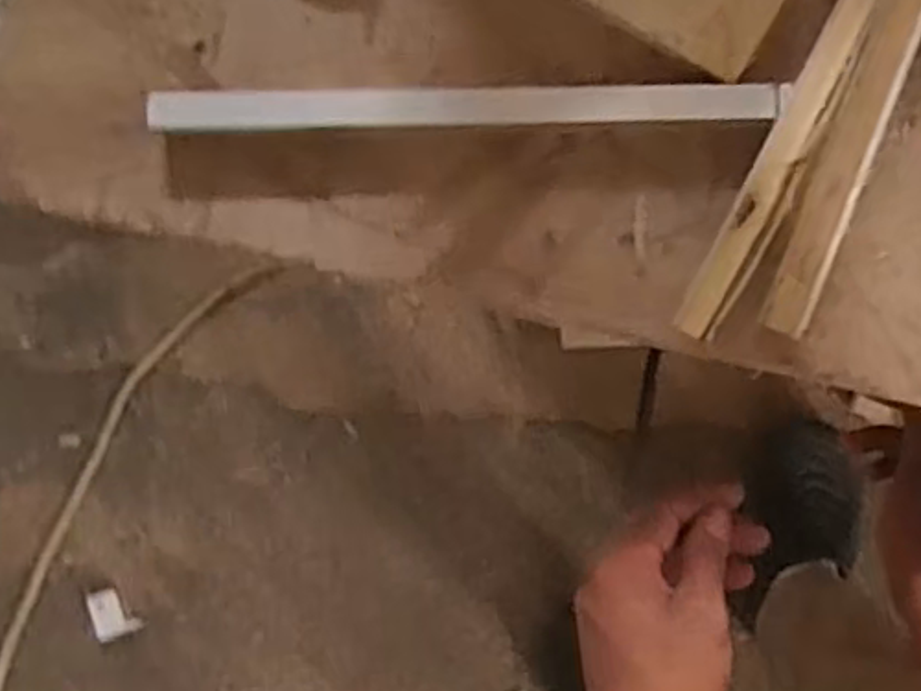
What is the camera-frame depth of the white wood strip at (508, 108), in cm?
48.2
